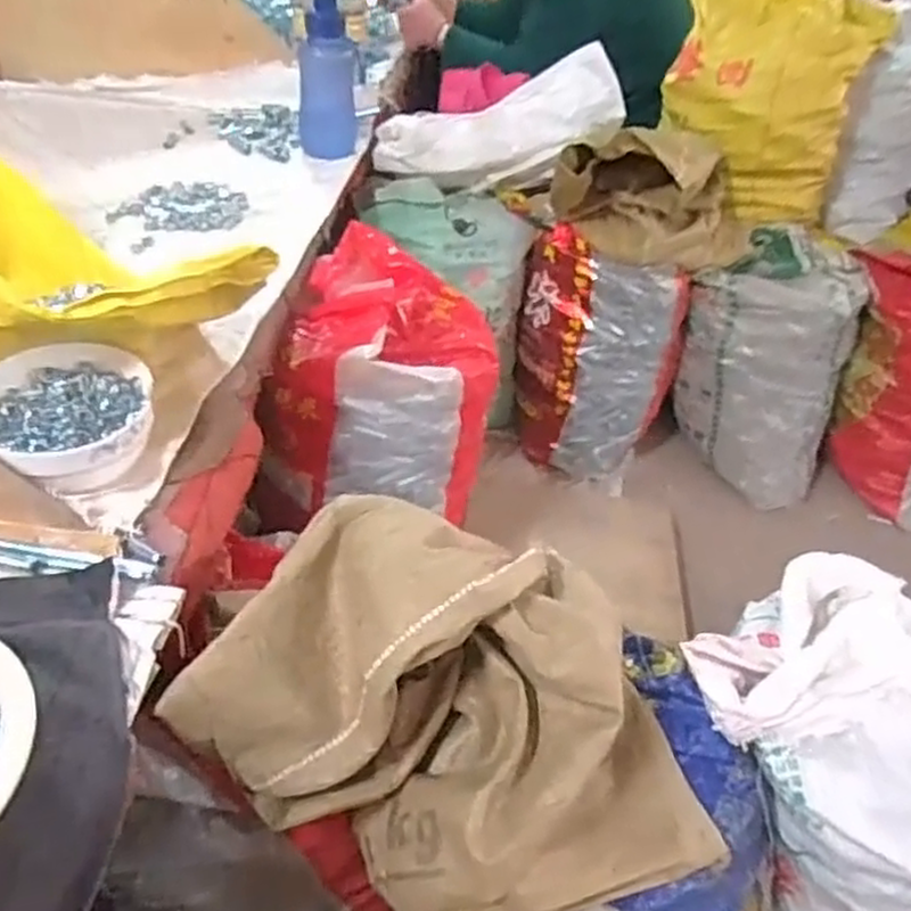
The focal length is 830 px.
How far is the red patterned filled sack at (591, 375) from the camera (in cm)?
143.1
